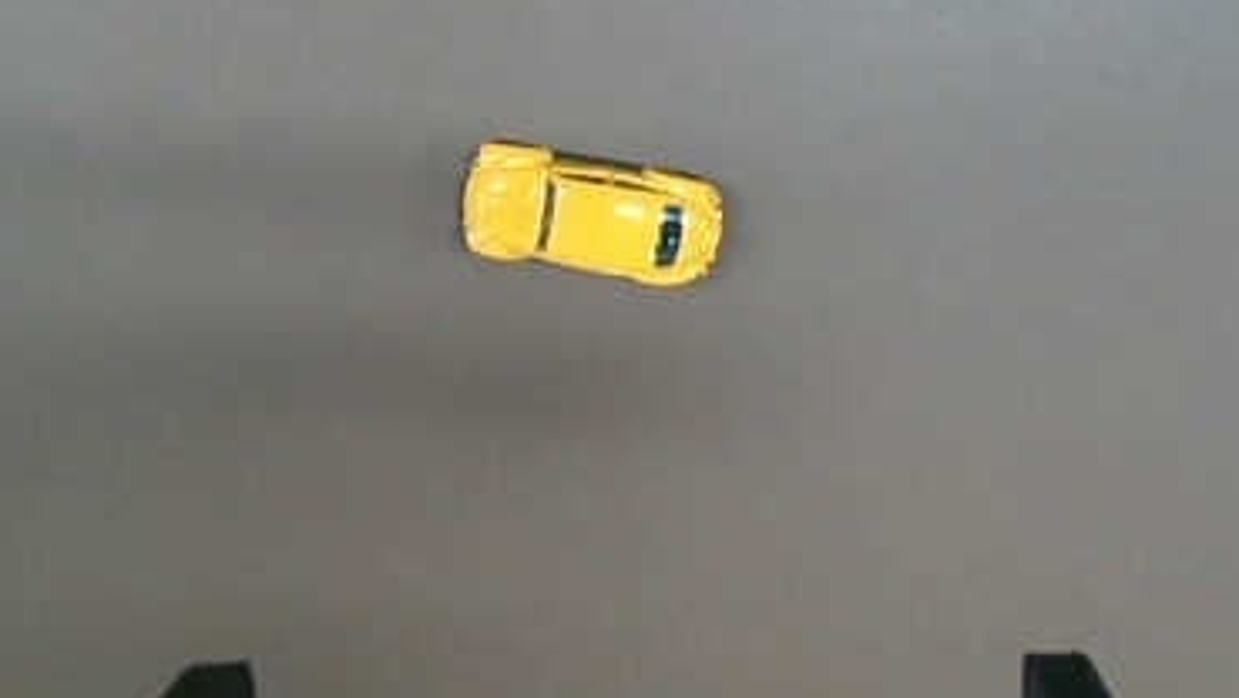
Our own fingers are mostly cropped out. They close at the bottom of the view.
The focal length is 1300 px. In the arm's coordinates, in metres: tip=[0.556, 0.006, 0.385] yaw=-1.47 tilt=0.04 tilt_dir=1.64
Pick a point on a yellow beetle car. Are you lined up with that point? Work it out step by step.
Yellow beetle car: at (606, 216)
Where the gripper would land: (732, 240)
Gap right in the picture ≈ -0.048 m
Gap up in the picture ≈ 0.015 m
Picture right, in the arm's axes = (cos(yaw), sin(yaw)) = (cos(-1.47), sin(-1.47)) = (0.101, -0.995)
Picture up, in the arm's axes = (-sin(yaw), cos(yaw)) = (0.995, 0.101)
Move = gap right × picture right + gap up × picture up = -0.048 × (0.101, -0.995) + 0.015 × (0.995, 0.101) = (0.010, 0.049) m
Target = tip + move = (0.556, 0.006) + (0.010, 0.049) = (0.566, 0.055) m
Distance to move = √(0.010² + 0.049²) = 0.050 m
Lined up (within 0.02 m)? 0.050 ≥ 0.02, so no
